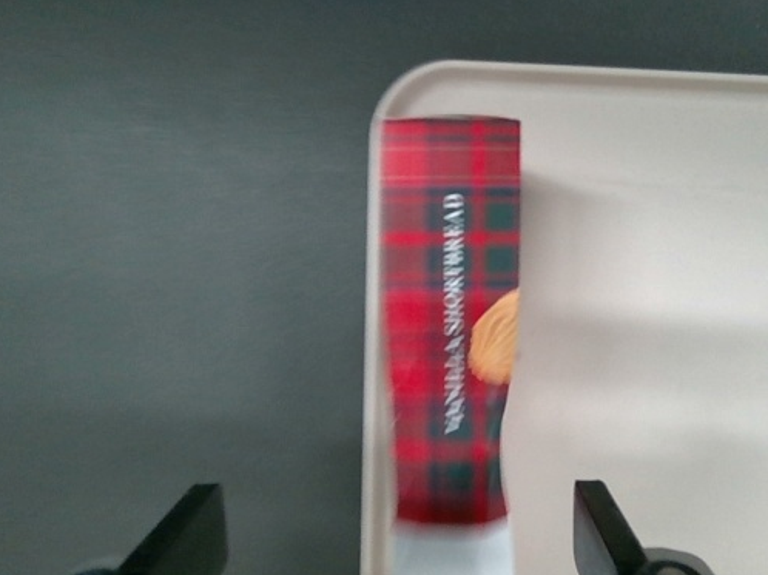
**What direction, left or right, puts the gripper in line with the slim red cookie box at <451, 318>?**
right

**camera view, up or down, to get the fingers pointed at the slim red cookie box at <451, 318>**
up

**How far does the hand need to go straight ahead to be even with the slim red cookie box at <451, 318>? A rough figure will do. Spell it out.**
two centimetres

